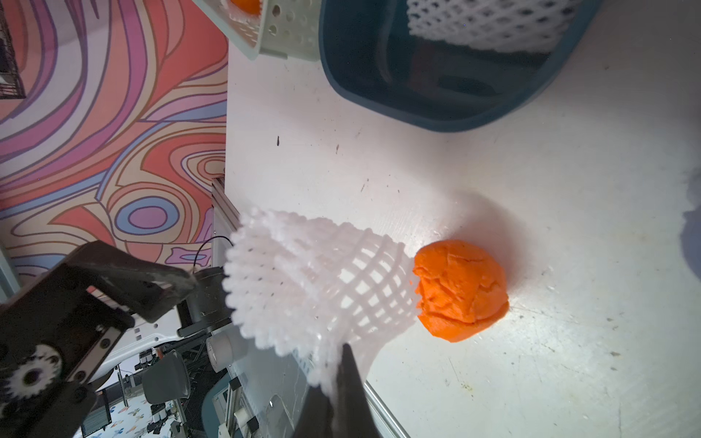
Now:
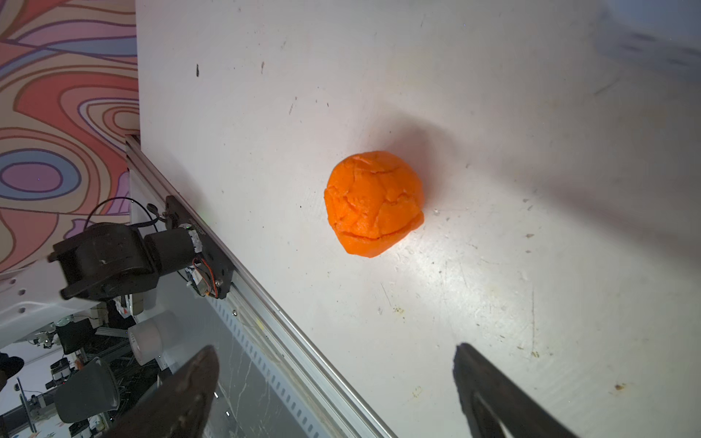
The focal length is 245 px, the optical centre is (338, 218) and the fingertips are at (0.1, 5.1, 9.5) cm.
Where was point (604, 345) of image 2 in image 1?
out of view
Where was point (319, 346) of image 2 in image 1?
[382, 397]
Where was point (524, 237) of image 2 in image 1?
[609, 353]
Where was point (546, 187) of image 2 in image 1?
[633, 313]
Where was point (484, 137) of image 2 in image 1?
[563, 251]
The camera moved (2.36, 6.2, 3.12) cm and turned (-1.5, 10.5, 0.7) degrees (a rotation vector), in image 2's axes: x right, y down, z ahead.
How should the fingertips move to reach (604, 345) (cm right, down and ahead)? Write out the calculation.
In image 1: out of view, so can't triangulate
Estimated depth ≈ 14.0 cm
Right of the camera ≈ 15.2 cm
Down from the camera ≈ 6.8 cm
Offset = (right, down, depth) − fingertips = (15.2, 6.8, 14.0) − (0.1, 5.1, 9.5) = (15.1, 1.7, 4.5) cm
Would the fingertips close on that exact spot? no
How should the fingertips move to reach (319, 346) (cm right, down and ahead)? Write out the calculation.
In image 1: (382, 397)
Lens distortion: small, but non-square pixels can throw off triangulation
Estimated depth ≈ 28.7 cm
Right of the camera ≈ -2.2 cm
Down from the camera ≈ 14.0 cm
Offset = (right, down, depth) − fingertips = (-2.2, 14.0, 28.7) − (0.1, 5.1, 9.5) = (-2.3, 8.9, 19.2) cm
Would the fingertips close on that exact spot? no
